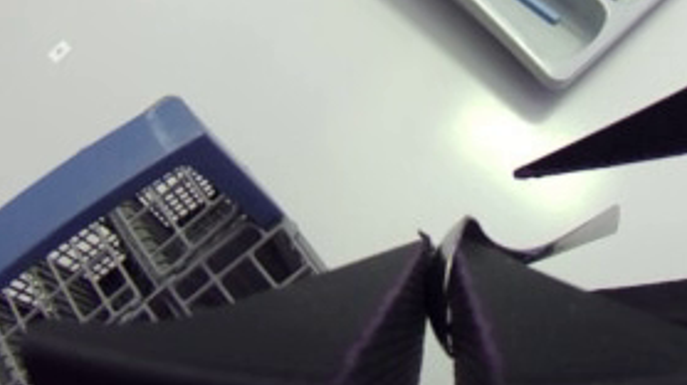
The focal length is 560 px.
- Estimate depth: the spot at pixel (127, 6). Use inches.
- 16.9 inches
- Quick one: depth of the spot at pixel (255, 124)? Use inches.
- 15.0 inches
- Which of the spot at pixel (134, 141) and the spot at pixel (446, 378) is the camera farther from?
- the spot at pixel (446, 378)
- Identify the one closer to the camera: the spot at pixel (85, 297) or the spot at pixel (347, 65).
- the spot at pixel (85, 297)
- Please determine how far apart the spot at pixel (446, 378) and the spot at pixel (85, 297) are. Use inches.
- 8.0 inches
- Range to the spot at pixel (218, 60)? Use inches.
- 15.9 inches
